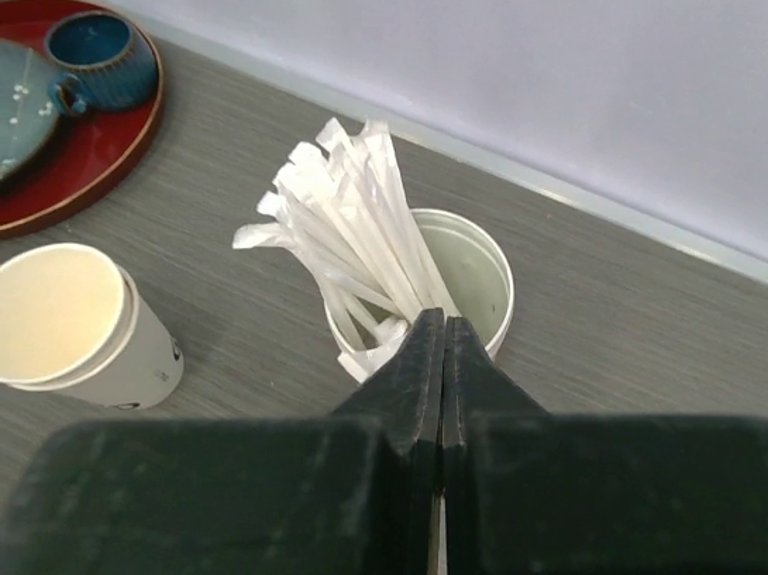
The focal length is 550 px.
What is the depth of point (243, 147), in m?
0.536
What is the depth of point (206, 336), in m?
0.446
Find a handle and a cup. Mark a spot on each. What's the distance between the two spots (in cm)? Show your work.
Handle: at (66, 88), depth ≈ 49.6 cm
Cup: at (104, 58), depth ≈ 53.0 cm
Difference across the image ≈ 4.2 cm
Depth difference = 53.0 − 49.6 = 3.4 cm
Total distance = √(difference across the image² + depth difference²) = √(4.2² + 3.4²) = 5.4 cm
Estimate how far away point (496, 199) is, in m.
0.519
